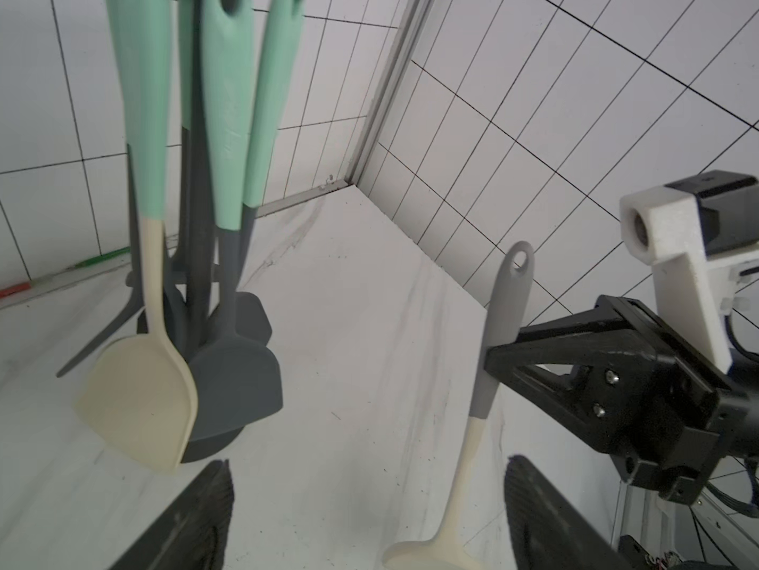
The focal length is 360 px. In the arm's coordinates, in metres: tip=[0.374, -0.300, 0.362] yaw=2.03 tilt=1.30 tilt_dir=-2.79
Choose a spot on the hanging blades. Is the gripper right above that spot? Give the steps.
Hanging blades: pixel (241, 389)
Going straight down, the gripper lands: below the picture
Gap right in the picture: about -0.032 m
Gap up in the picture: about 0.121 m
Picture right, in the arm's axes = (cos(yaw), sin(yaw)) = (cos(2.03), sin(2.03)) = (-0.443, 0.896)
Picture up, in the arm's axes = (-sin(yaw), cos(yaw)) = (-0.896, -0.443)
Move = gap right * picture right + gap up * picture up = -0.032 * (-0.443, 0.896) + 0.121 * (-0.896, -0.443) = (-0.094, -0.082) m
Target = tip + move = (0.374, -0.300) + (-0.094, -0.082) = (0.280, -0.382) m
Distance to move = sqrt((-0.094)^2 + (-0.082)^2) = 0.125 m
Lined up (within 0.02 m)? 0.125 >= 0.02, so no
